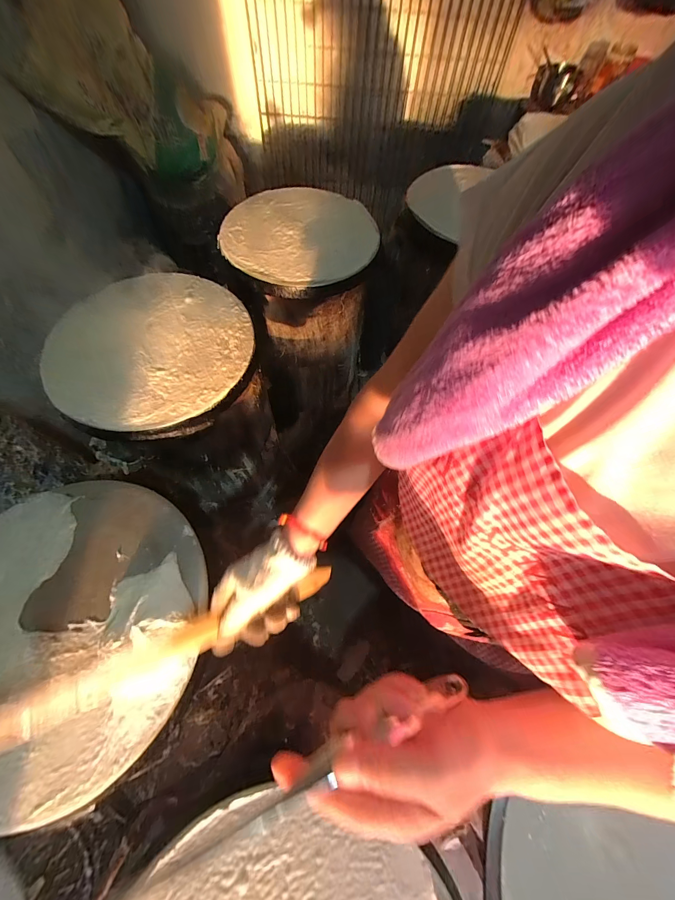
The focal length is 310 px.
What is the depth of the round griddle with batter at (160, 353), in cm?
60.4
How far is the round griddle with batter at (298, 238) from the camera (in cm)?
79.3
